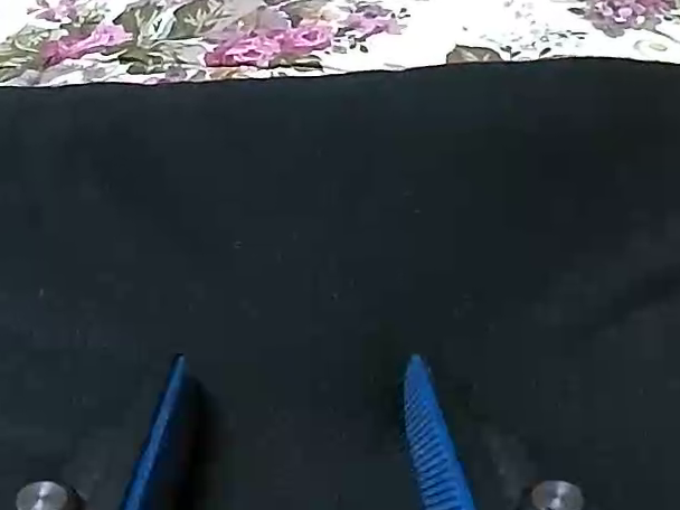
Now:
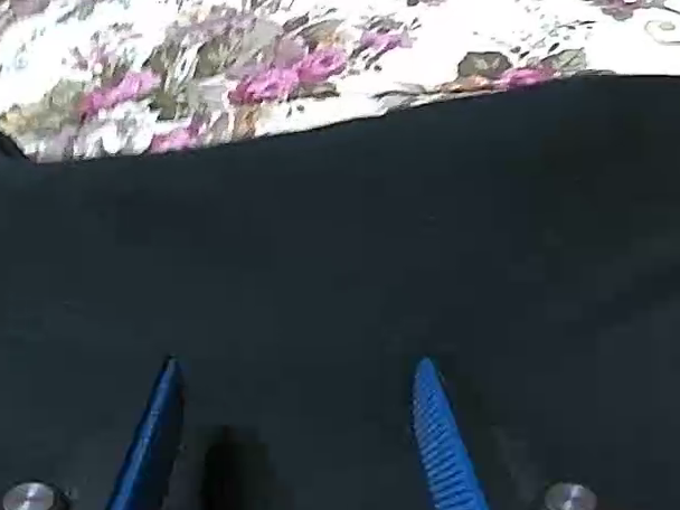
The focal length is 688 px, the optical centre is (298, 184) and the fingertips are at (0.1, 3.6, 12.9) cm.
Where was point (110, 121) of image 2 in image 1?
[75, 68]
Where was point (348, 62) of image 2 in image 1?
[333, 39]
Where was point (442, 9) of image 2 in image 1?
[431, 3]
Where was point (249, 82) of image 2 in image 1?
[228, 46]
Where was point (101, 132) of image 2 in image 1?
[65, 77]
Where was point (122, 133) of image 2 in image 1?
[89, 80]
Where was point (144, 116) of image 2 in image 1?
[113, 67]
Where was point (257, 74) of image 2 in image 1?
[237, 40]
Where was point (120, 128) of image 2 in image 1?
[86, 75]
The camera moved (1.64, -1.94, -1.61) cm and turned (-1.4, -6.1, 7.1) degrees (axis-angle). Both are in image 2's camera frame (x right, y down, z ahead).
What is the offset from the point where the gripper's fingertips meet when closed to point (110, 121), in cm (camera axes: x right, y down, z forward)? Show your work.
Same point in image 1: (75, 68)
Lens distortion: small
Without the rotation = (75, 68) rotated by (1.4, 6.1, -7.1) degrees = (139, 78)
Parallax in y = 78 − 121 = -43 px
Pixels from centre = 78 − 184 = -106 px
Depth = (focal length × move down − pixels from centre × move ahead) ÷ parallax = (688 × (-1.94) − (-106) × (-1.61)) ÷ (-43) = (-1334.72 − 170.66) ÷ (-43) = -1505.38 ÷ (-43) = 35.0 cm
Right of the camera ≈ -9.8 cm
Down from the camera ≈ -3.3 cm
From the fingertips = (right, down, depth) − fingertips = (-9.8, -3.3, 35.0) − (0.1, 3.6, 12.9) = (-9.9, -6.9, 22.1) cm
Between the fingers? no
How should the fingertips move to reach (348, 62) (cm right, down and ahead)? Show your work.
Same point in image 1: (333, 39)
Lens distortion: small
Without the rotation = (333, 39) rotated by (1.4, 6.1, -7.1) degrees = (388, 12)
Parallax in y = 12 − 62 = -50 px
Pixels from centre = 12 − 184 = -172 px
Depth = (focal length × move down − pixels from centre × move ahead) ÷ parallax = (688 × (-1.94) − (-172) × (-1.61)) ÷ (-50) = (-1334.72 − 276.92) ÷ (-50) = -1611.64 ÷ (-50) = 32.2 cm
Right of the camera = (x − centre x) × depth ÷ focal length = (348 − 298) × 32.2 ÷ 688 = 2.3 cm
Down from the camera = (y − centre y) × depth ÷ focal length = (62 − 184) × 32.2 ÷ 688 = -5.7 cm
From the fingertips = (right, down, depth) − fingertips = (2.3, -5.7, 32.2) − (0.1, 3.6, 12.9) = (2.2, -9.3, 19.3) cm
Between the fingers? no
